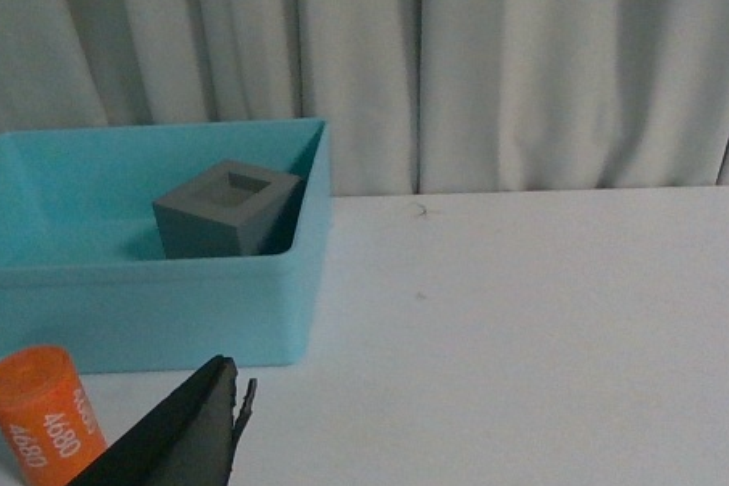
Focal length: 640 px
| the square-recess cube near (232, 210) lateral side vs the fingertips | left |
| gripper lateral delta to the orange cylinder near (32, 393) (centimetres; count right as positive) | -22.0 |
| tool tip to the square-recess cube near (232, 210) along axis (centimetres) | 36.0 |
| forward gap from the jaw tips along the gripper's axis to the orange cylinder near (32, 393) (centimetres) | 17.6 |
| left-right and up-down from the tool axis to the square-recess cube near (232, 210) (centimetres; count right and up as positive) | (-15.5, -17.7) |
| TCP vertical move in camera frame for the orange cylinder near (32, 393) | down |
